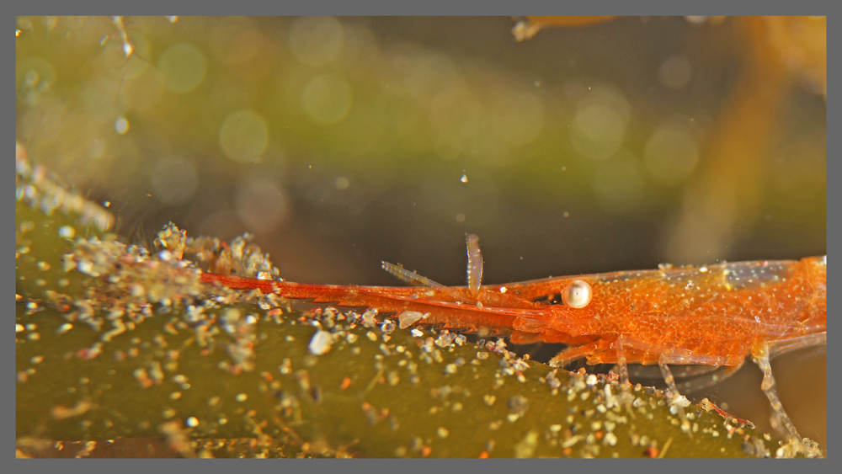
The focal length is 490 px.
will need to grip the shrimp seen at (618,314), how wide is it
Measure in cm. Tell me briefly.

0.3cm, roughly.

